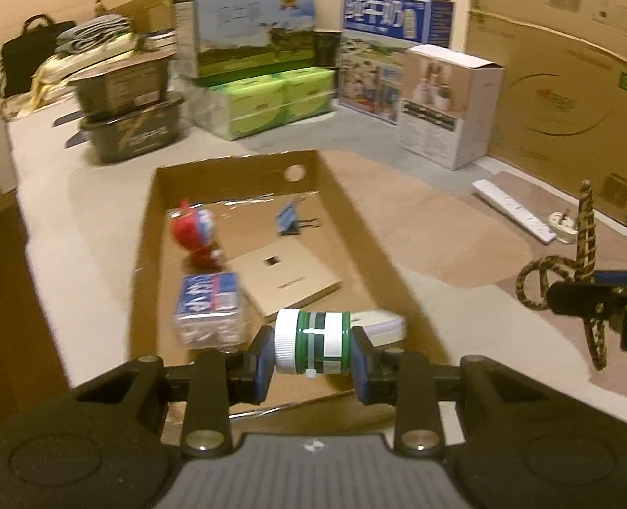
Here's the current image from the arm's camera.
depth difference (the spot at (199, 282) farther than the green-and-white jar seen at (313, 343)): 18.0 centimeters
depth order the open cardboard box seen at (363, 248) vs the spot at (242, 86) - farther: The spot at (242, 86)
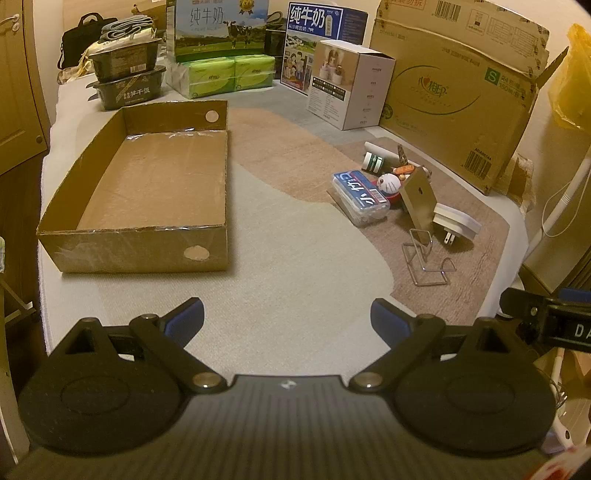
depth difference (the pale woven mat seen at (295, 258) farther than the shallow brown corrugated cardboard box seen at (142, 232)): 8.5 centimeters
depth order the spot at (87, 221) vs the spot at (218, 171) - farther: The spot at (218, 171)
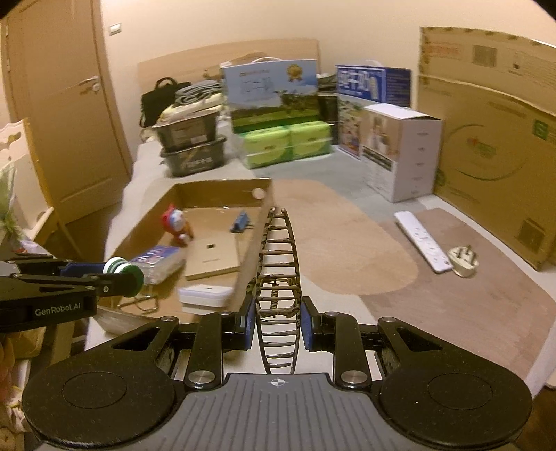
depth difference (the spot at (358, 96) farther than the white power strip seen at (422, 241)): 21.4 centimeters
depth order the spot at (229, 246) vs the spot at (147, 263) - farther: The spot at (229, 246)
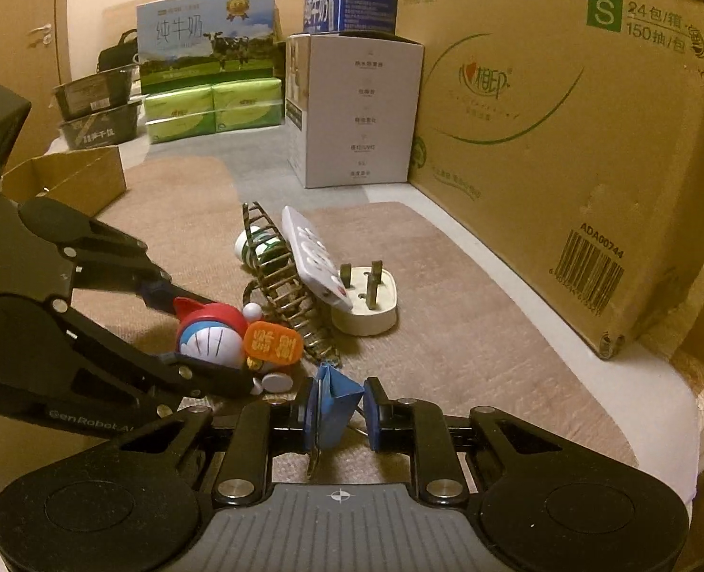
depth difference (the spot at (162, 226) farther than the spot at (544, 380)): 11.8 centimeters
depth order the blue binder clip seen at (334, 407) vs the spot at (356, 297) - farther: The spot at (356, 297)
